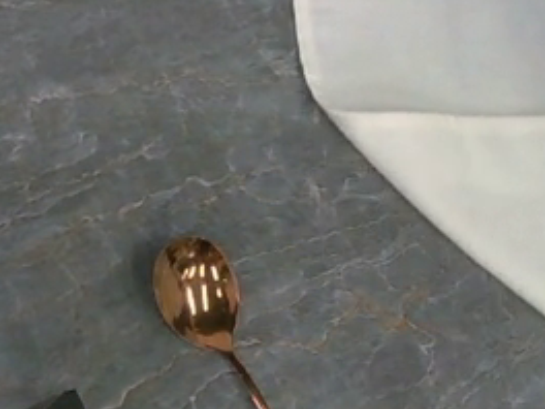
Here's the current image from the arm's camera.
**Question:** Quick one: depth of the spot at pixel (71, 40)?
**Answer:** ~404 mm.

**Question:** distance from camera to the spot at pixel (337, 100)?
**Answer:** ~441 mm.

**Question:** please estimate depth for the spot at pixel (413, 362)
**Answer:** ~417 mm.

**Question:** The spot at pixel (413, 362) and the spot at pixel (209, 224): distance?
**Answer:** ~128 mm.

**Question:** What distance is the spot at pixel (217, 226) from the camera at?
**Answer:** ~403 mm.

**Question:** Work out how far the spot at pixel (418, 271) is from the camera's viewpoint.
**Answer:** ~431 mm.

**Question:** How far away from the viewer does the spot at pixel (209, 224) sit?
**Answer:** ~402 mm.

